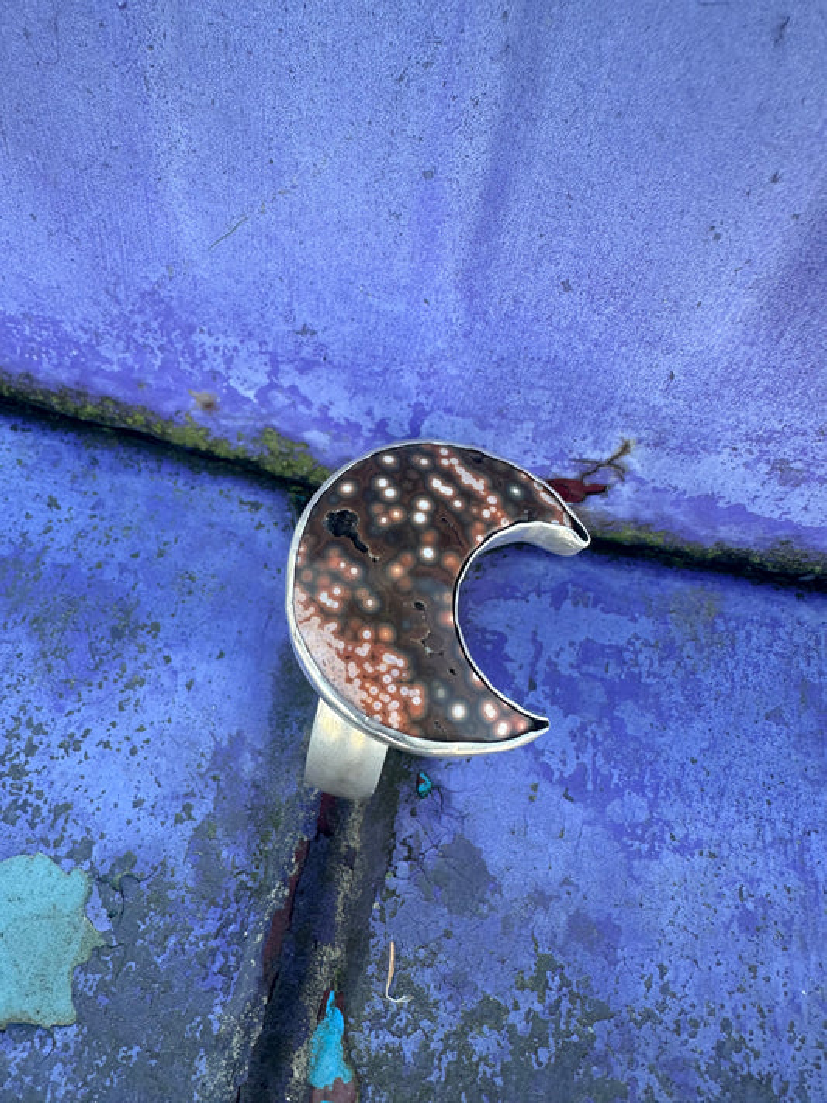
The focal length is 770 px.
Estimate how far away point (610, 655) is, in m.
0.10
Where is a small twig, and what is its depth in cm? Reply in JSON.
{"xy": [390, 978], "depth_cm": 9.0}
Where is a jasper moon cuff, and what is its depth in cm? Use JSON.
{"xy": [408, 605], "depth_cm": 8.1}
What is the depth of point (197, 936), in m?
0.09
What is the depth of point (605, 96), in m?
0.07
